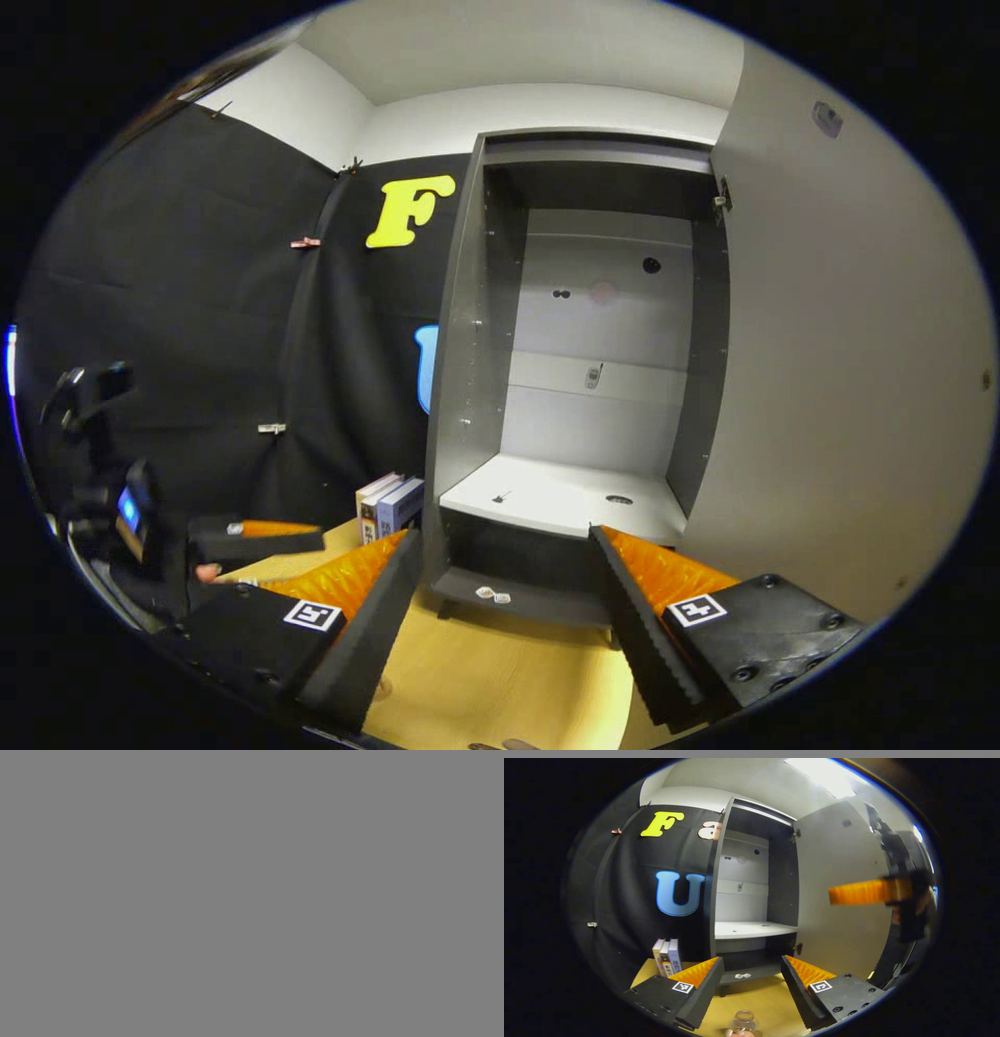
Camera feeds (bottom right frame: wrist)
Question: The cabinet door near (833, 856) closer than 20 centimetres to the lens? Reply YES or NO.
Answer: NO

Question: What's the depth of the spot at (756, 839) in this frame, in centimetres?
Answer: Maybe 74.6 centimetres.

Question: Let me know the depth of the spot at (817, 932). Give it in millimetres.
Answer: Looks like 394 millimetres.

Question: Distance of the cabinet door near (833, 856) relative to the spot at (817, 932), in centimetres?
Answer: Roughly 31.6 centimetres in a straight line.

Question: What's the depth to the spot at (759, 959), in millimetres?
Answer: Approximately 545 millimetres.

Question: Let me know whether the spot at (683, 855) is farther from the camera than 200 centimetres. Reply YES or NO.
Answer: NO

